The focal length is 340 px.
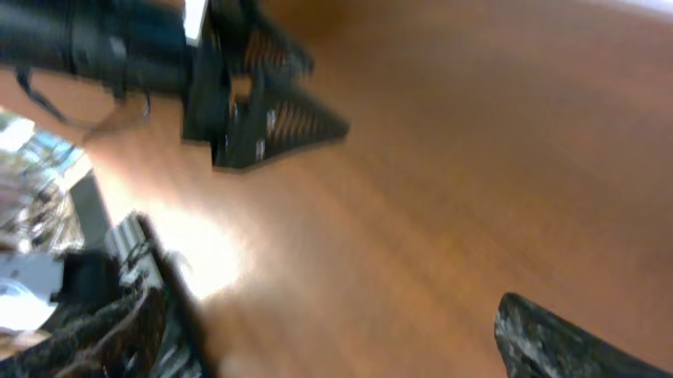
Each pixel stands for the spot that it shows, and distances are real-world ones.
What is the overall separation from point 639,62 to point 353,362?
1.653 ft

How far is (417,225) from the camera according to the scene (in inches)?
16.74

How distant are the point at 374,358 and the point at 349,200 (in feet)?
0.657

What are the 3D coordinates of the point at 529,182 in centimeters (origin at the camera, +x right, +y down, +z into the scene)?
(23.2, -0.7, 40.2)

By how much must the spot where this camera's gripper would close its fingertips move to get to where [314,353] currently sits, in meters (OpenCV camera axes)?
(-0.022, 0.159, 0.302)

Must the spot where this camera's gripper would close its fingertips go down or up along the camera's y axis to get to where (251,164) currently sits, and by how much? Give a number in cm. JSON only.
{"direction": "up", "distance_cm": 4.9}

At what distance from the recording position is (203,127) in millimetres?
194

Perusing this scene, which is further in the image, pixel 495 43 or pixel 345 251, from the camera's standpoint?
pixel 495 43

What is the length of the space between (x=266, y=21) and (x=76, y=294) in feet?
1.078

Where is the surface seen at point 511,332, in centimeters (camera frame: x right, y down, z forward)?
(4.6, 3.8, 8.8)

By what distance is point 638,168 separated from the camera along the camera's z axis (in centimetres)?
36.8

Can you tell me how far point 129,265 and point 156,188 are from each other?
15.7cm

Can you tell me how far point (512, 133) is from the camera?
1.435 ft

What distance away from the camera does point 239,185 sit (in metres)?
0.560

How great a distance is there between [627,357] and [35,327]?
45.1 centimetres

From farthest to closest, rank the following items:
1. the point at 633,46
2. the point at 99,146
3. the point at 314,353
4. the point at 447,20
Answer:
1. the point at 99,146
2. the point at 447,20
3. the point at 633,46
4. the point at 314,353

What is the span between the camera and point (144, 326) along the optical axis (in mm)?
84

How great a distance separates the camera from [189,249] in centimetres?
53.6

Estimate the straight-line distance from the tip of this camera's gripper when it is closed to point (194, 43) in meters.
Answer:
0.169

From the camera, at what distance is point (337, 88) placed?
0.586 meters

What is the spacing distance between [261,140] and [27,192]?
8.799 feet

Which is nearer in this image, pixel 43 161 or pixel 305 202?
pixel 305 202

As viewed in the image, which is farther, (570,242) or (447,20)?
(447,20)

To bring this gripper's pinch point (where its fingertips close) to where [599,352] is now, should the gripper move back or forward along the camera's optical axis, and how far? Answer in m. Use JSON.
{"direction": "back", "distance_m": 0.032}

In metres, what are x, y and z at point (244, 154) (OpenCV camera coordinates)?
(-0.052, -0.019, 0.197)

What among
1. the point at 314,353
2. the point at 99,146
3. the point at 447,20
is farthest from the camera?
the point at 99,146

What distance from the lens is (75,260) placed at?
367 millimetres
